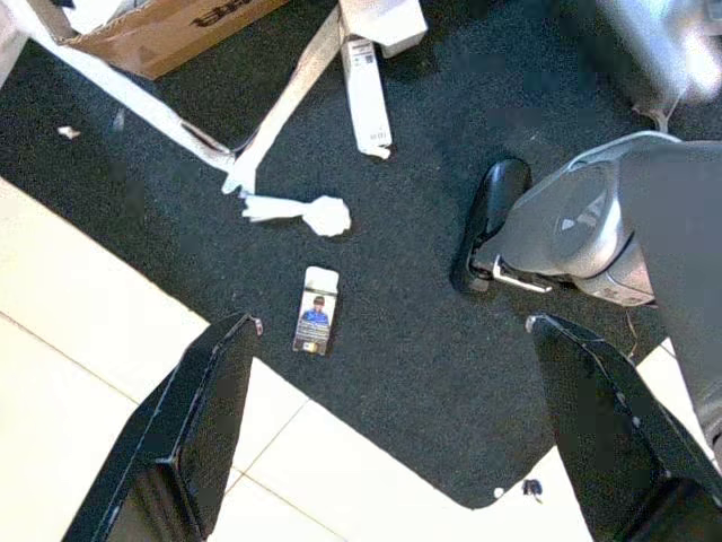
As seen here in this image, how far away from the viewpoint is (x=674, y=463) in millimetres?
65

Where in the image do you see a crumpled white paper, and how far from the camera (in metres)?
(326,212), 0.596 metres

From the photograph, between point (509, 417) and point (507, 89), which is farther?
point (509, 417)

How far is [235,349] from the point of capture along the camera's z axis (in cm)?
9.4

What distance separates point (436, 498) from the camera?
0.728m

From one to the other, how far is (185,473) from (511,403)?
0.694 meters

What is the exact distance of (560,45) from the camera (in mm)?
582

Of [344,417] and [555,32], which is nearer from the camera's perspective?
[555,32]

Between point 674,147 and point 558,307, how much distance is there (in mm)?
488

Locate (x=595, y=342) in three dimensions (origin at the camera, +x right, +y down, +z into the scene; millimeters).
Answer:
(45, 16, 90)

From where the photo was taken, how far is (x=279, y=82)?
0.580 m

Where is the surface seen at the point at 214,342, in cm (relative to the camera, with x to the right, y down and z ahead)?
(-3.1, 1.6, 9.1)

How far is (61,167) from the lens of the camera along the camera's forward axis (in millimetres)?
603

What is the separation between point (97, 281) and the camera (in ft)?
2.116

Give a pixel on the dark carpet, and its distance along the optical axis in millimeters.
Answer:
(430, 350), 671 millimeters

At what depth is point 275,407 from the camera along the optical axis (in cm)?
69.1

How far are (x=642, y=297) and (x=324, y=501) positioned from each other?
0.641 m

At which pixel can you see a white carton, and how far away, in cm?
[367, 78], 55.9 cm

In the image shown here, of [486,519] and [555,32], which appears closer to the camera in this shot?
[555,32]

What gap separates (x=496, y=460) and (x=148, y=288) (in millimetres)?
594

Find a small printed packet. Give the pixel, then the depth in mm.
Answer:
(317, 311), 633 mm
